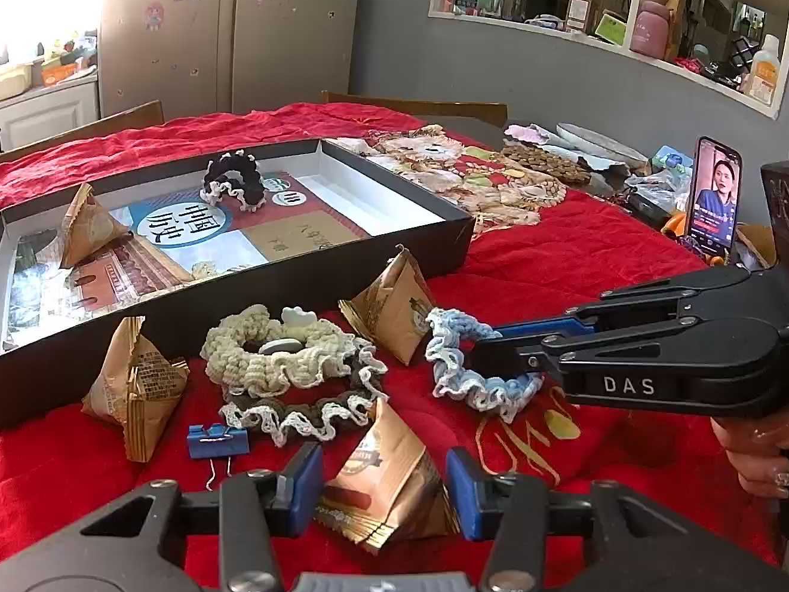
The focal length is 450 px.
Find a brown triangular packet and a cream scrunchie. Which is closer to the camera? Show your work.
Brown triangular packet: pixel (390, 482), depth ≈ 13.1 cm
Cream scrunchie: pixel (270, 356), depth ≈ 18.8 cm
Comparison: 13.1 < 18.8
Closer to the camera: brown triangular packet
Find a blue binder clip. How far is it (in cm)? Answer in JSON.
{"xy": [218, 439], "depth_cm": 17.1}
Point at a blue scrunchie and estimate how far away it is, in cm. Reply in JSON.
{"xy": [447, 356], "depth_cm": 20.2}
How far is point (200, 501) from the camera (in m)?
0.09
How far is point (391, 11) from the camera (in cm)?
125.0
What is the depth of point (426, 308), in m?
0.23
